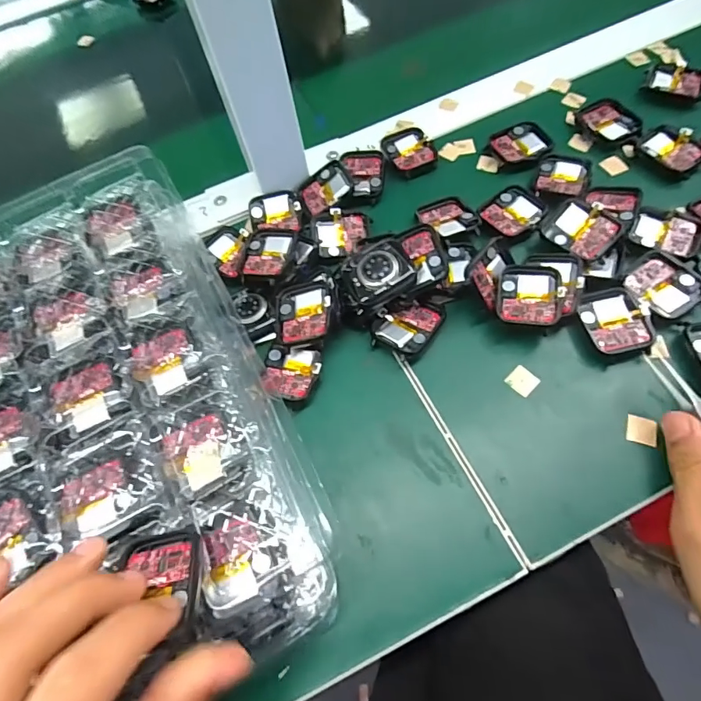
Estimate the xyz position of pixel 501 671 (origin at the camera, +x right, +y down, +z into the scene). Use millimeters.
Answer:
(101, 215, 301)

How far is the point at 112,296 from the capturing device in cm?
26.2

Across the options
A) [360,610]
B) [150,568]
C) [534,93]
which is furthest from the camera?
[534,93]

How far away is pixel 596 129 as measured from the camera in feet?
1.149

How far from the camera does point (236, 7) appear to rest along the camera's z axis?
9.62 inches

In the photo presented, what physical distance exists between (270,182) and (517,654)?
14.66 inches

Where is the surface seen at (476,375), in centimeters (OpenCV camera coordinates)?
(7.8, 1.6, 27.9)

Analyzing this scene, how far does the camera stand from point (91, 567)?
0.573ft

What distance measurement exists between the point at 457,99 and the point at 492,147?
72 millimetres

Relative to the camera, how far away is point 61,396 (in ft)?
0.792

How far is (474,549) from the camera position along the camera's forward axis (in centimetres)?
23.6

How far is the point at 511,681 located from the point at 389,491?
0.168 metres

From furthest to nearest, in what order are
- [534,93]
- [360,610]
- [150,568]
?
[534,93] → [360,610] → [150,568]

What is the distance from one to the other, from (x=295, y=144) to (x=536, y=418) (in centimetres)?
24.8

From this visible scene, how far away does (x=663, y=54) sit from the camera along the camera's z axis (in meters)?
0.389

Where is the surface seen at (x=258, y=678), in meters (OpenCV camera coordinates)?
(-0.044, 0.158, 0.217)

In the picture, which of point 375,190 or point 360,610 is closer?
point 360,610

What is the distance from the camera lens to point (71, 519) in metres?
0.214

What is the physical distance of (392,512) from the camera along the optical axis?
24.8 centimetres

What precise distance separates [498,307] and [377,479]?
0.128m

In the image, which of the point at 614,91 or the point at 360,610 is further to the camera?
the point at 614,91

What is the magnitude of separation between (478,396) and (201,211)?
256 millimetres

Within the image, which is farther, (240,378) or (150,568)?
(240,378)
